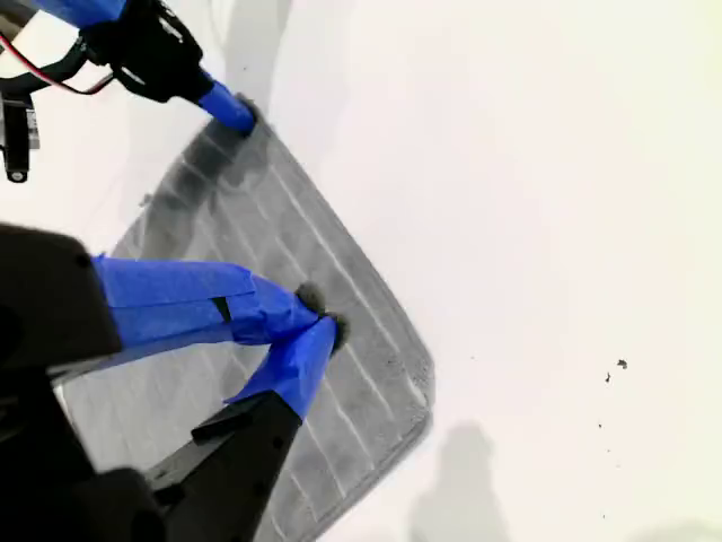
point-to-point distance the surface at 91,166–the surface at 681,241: 48 centimetres
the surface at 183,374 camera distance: 35 centimetres
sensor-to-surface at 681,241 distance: 21 centimetres
